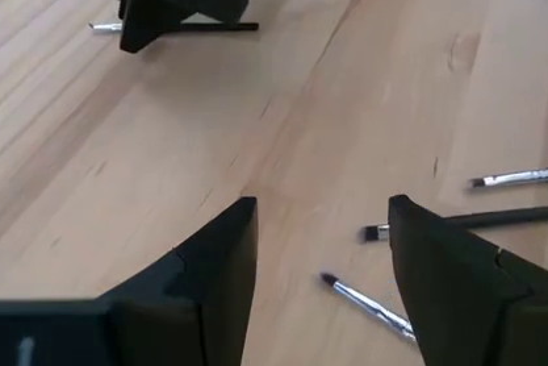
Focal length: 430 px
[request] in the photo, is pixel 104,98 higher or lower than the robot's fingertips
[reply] Higher
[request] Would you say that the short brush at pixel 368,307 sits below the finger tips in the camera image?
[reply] Yes
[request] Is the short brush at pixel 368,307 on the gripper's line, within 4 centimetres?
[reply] No
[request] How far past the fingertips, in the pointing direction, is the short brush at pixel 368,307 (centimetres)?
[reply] 4.7 centimetres
